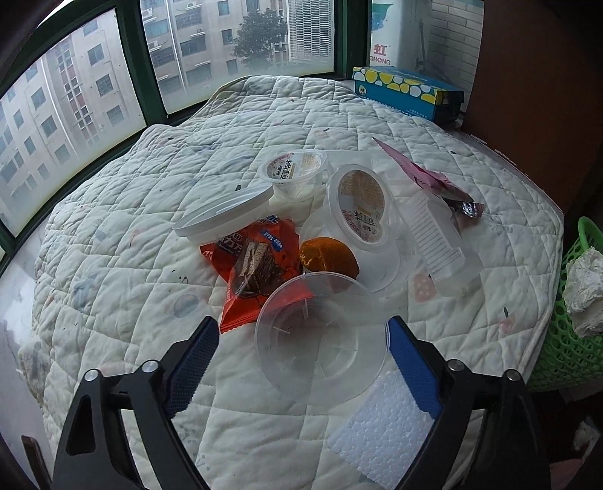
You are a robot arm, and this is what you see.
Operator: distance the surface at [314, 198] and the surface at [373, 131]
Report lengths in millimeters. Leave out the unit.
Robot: 195
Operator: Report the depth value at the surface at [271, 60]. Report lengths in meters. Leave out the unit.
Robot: 0.483
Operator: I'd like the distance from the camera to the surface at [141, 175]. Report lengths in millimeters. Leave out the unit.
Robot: 299
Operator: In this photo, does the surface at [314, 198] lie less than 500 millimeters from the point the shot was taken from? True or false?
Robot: True
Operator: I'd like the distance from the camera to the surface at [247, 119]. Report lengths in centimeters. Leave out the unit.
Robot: 37.7
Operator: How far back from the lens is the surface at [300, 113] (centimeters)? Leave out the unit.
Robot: 37.7
